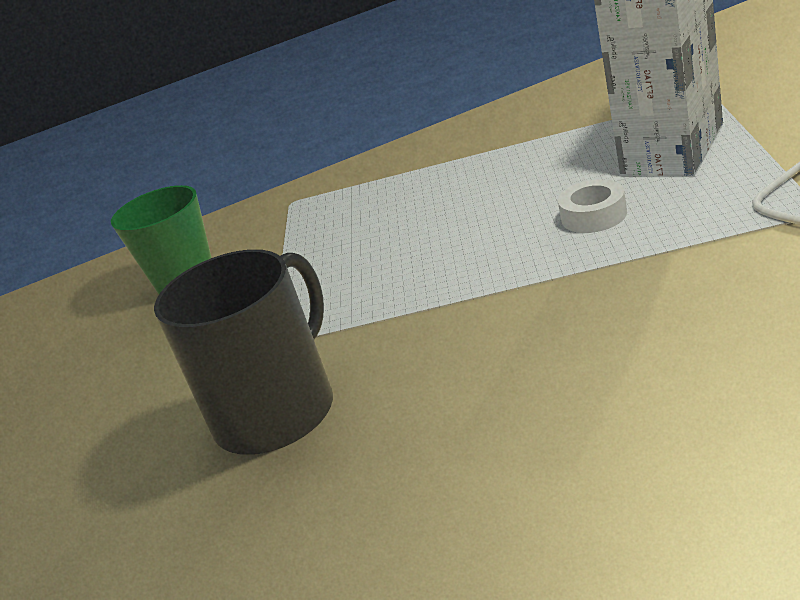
depth at the cup @ (166, 237)	79cm
the roll of tape vs the mug @ (250, 349) farther	The roll of tape
gripper opening for the roll of tape	5cm
dist the cup @ (166, 237) to the roll of tape @ (594, 215)	35cm
